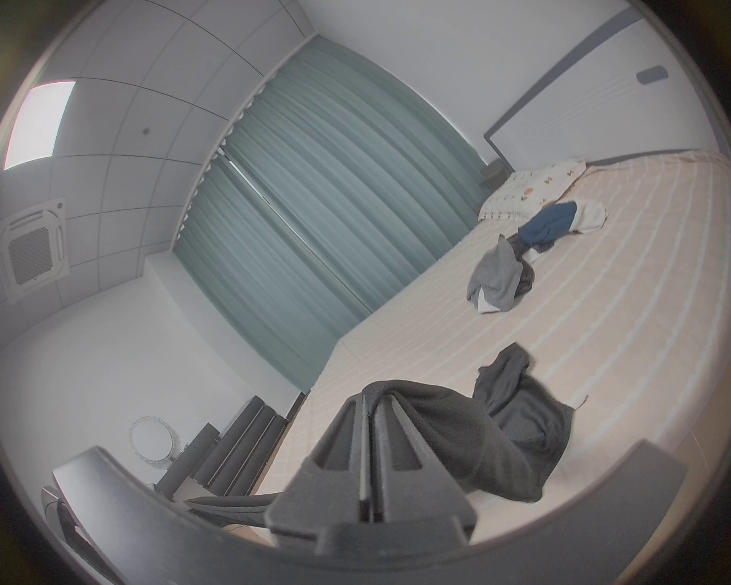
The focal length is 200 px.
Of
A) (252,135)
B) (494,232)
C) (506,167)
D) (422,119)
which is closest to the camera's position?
(494,232)

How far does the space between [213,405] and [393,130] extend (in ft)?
11.16

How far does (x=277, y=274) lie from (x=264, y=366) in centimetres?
132.9

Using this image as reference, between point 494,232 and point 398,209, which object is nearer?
point 494,232

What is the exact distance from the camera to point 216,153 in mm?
1611

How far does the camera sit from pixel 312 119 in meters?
1.40

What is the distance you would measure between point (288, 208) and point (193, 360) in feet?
7.16

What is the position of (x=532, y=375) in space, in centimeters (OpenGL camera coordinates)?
(32.2, -15.8, -29.0)

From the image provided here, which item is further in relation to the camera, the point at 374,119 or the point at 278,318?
the point at 278,318

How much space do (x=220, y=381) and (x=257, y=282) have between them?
4.523ft

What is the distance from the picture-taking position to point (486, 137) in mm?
1019

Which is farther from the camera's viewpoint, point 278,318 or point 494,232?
point 278,318

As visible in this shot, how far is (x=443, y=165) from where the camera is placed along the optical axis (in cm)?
140.9

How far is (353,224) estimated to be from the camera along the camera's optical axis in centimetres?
166.9

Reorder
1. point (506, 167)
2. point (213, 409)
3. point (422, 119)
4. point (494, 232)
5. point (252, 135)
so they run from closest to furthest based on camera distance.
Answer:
point (494, 232) → point (506, 167) → point (422, 119) → point (252, 135) → point (213, 409)

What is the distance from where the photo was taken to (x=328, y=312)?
198.6cm

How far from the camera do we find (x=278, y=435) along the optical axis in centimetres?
187.6

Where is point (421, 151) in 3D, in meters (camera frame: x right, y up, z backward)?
(0.475, 1.180, -1.392)

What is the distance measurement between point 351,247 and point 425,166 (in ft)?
3.11

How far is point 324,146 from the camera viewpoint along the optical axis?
1.48 metres

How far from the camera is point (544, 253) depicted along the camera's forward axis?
0.49m

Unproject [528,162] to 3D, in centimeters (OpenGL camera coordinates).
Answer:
(101.0, 80.6, -85.1)

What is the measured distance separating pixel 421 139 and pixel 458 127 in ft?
1.10
